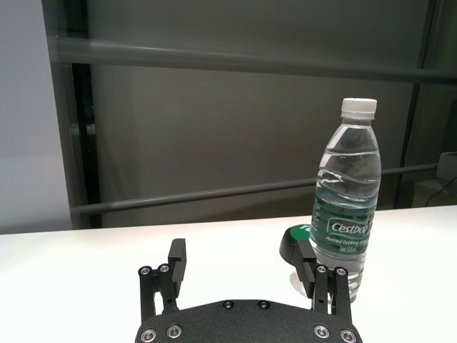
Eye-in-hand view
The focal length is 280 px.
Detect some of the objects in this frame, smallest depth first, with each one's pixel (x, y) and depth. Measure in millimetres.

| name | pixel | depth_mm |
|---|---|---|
| clear plastic water bottle | [348, 184] | 278 |
| black and green round object | [292, 234] | 405 |

